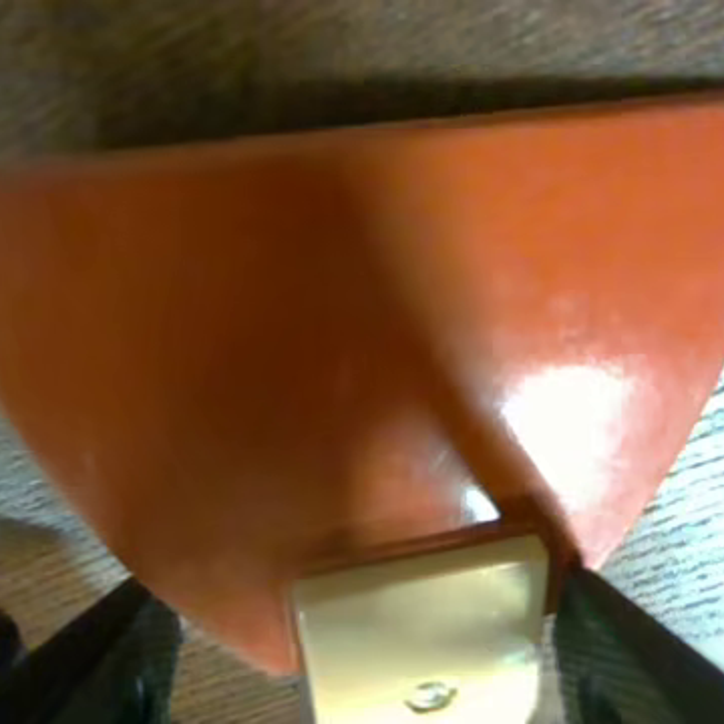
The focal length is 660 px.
finger alignment to the orange scraper at (348, 344): Left 0.1cm / up 4.3cm.
the orange scraper at (348, 344) range from camera: 7.2cm.
